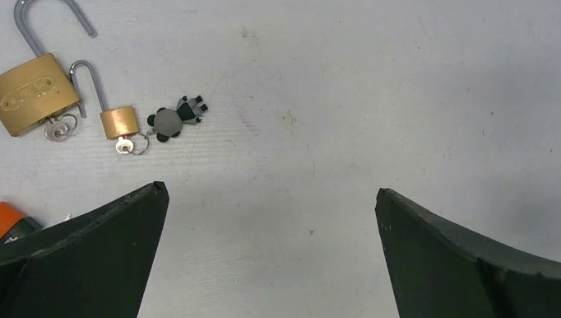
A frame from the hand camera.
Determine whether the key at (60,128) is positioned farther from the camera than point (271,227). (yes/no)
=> No.
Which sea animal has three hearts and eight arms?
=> The octopus has three hearts and eight arms.
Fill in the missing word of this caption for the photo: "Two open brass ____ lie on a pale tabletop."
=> padlocks
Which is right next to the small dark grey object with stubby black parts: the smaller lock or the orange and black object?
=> lock
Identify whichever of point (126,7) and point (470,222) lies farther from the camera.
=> Point (470,222).
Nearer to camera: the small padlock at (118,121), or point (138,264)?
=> Point (138,264).
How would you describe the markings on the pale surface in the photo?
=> The surface has faint scuffs and a few small dark specks scattered over it.
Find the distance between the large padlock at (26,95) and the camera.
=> 31.4 cm.
